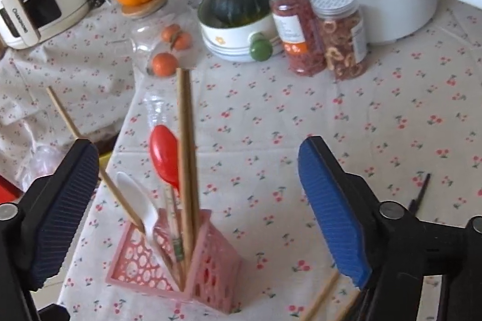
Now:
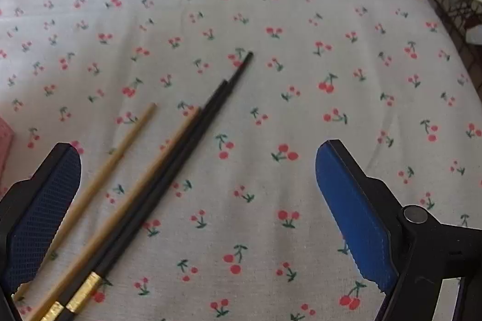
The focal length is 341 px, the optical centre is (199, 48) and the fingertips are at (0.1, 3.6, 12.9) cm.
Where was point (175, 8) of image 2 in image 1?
[363, 140]
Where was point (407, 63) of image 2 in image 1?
out of view
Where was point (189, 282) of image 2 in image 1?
out of view
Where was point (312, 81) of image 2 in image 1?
[473, 190]
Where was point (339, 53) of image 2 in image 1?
out of view
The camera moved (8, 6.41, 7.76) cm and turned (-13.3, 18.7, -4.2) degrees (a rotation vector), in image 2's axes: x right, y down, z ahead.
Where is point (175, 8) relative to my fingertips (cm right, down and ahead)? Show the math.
Same point in image 1: (363, 140)
Lens distortion: too large to triangulate
Estimated depth ≈ 31.6 cm
Right of the camera = (x - centre x) · depth / focal length = (175 - 199) · 31.6 / 341 = -2.2 cm
Down from the camera = (y - centre y) · depth / focal length = (8 - 48) · 31.6 / 341 = -3.7 cm
Offset = (right, down, depth) - fingertips = (-2.2, -3.7, 31.6) - (0.1, 3.6, 12.9) = (-2.3, -7.3, 18.7) cm
Between the fingers? no
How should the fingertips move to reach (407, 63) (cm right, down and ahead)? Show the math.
Same point in image 1: out of view, so can't triangulate
Estimated depth ≈ 24.2 cm
Right of the camera ≈ 17.0 cm
Down from the camera ≈ 1.3 cm
Offset = (right, down, depth) - fingertips = (17.0, 1.3, 24.2) - (0.1, 3.6, 12.9) = (16.9, -2.3, 11.3) cm
Between the fingers? no
